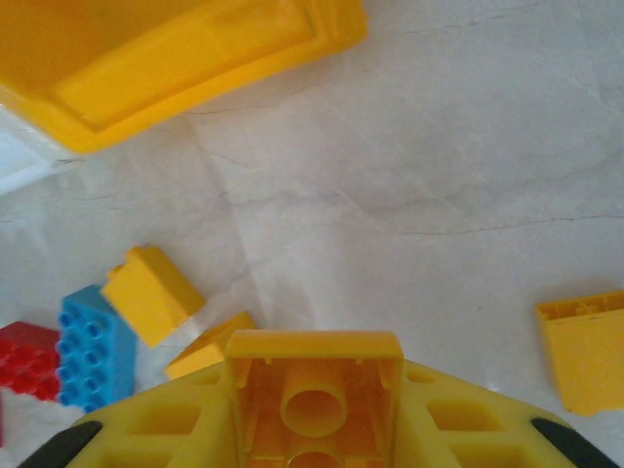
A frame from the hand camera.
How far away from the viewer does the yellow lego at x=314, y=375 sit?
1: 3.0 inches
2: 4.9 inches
1
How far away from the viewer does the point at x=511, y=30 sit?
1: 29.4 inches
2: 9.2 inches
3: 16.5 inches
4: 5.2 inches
4
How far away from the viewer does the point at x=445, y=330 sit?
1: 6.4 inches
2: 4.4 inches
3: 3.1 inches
1
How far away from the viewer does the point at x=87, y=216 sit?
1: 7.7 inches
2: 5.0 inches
1
